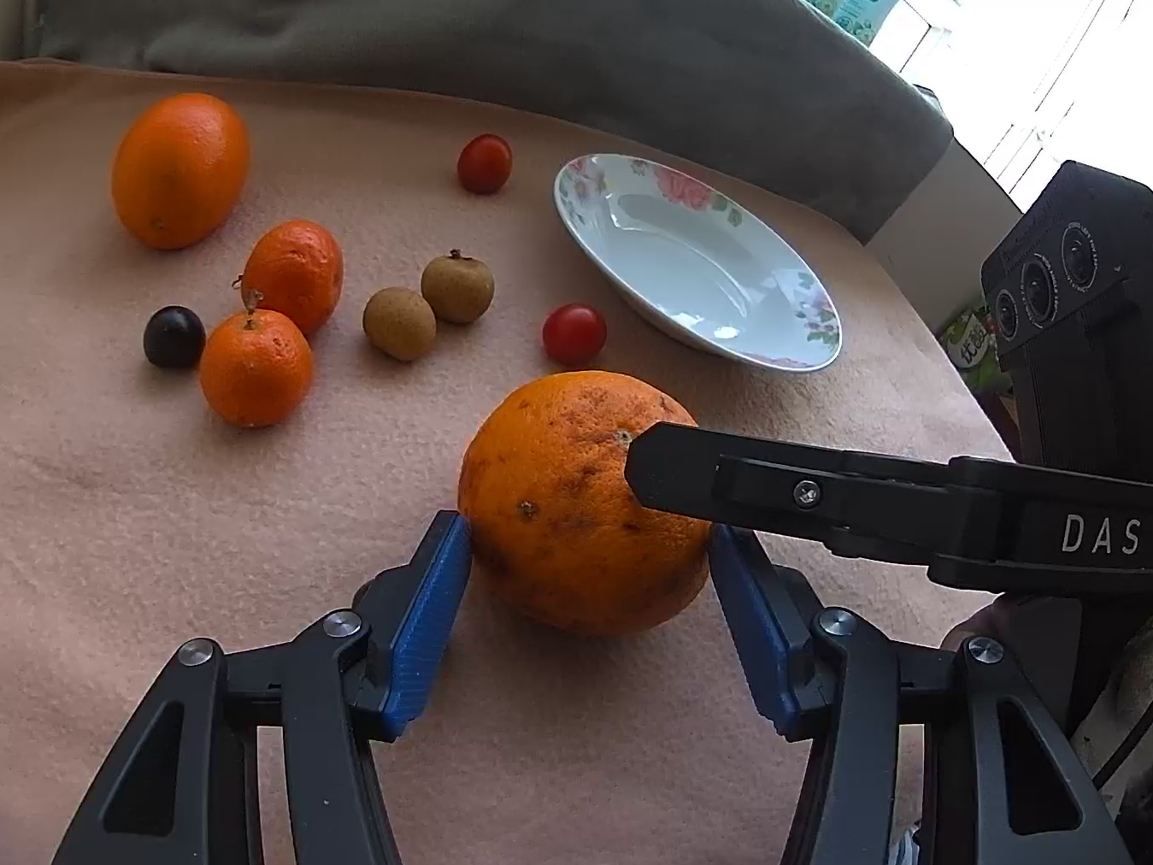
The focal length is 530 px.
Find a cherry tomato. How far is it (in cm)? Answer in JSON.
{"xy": [574, 332], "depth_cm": 20.4}
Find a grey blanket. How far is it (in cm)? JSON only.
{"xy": [589, 11], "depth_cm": 27.2}
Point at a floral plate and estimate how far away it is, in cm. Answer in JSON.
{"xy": [697, 266], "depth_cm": 30.8}
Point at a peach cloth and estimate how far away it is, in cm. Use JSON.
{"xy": [532, 764], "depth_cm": 10.8}
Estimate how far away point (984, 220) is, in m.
0.552
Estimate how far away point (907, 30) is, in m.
1.010
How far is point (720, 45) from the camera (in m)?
0.318
